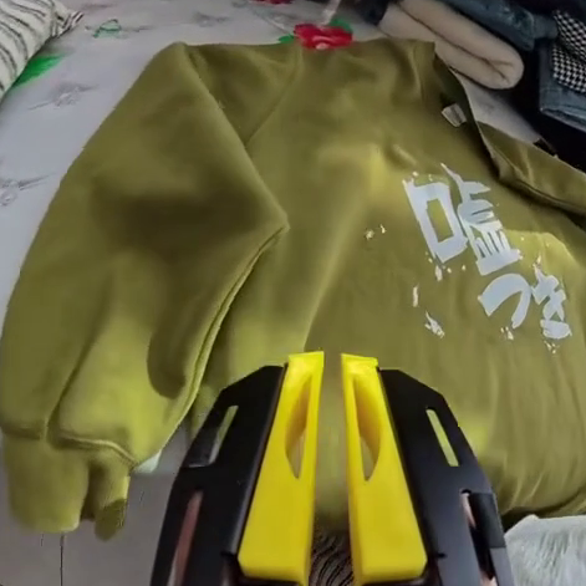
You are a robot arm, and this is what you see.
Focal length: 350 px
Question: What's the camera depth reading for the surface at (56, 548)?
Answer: About 25.7 in

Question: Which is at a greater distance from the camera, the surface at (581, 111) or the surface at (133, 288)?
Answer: The surface at (581, 111)

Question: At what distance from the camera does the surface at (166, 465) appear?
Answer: About 8.0 in

